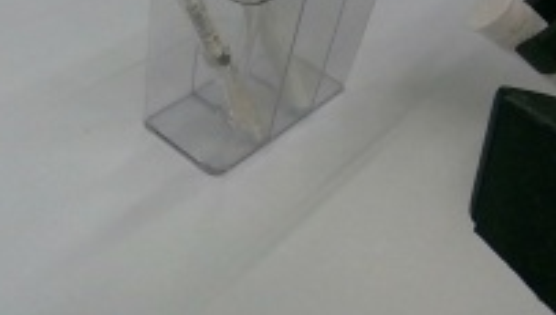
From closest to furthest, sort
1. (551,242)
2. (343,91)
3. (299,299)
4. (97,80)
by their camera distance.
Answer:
1. (551,242)
2. (299,299)
3. (97,80)
4. (343,91)

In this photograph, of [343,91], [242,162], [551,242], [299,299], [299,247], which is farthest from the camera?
[343,91]

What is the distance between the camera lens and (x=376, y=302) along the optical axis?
276 mm

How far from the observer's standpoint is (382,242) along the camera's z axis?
0.303m

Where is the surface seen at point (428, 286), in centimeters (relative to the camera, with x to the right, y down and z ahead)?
(6.7, 5.9, 28.9)

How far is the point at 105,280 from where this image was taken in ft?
0.829

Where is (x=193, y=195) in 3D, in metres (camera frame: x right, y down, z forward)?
(-0.043, 0.019, 0.299)

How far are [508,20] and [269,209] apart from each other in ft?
0.504

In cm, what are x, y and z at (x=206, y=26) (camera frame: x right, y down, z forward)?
(-3.2, -5.9, 26.4)

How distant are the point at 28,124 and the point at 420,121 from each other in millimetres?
233

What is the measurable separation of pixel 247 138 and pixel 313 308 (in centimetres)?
9.9

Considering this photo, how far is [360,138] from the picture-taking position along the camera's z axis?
1.180 ft

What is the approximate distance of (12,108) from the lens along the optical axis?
0.318 m

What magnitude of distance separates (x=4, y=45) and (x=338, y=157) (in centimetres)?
22.1

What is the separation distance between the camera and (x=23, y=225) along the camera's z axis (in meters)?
0.263

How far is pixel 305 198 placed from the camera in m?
0.314

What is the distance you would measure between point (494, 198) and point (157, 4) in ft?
0.698

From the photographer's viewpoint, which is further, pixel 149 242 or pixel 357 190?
pixel 357 190

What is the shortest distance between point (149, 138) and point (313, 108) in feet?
0.334

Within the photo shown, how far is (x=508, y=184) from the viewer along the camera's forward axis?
96mm

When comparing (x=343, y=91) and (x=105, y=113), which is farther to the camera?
(x=343, y=91)

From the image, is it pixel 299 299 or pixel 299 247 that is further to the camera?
pixel 299 247

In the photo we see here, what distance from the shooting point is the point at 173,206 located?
291mm
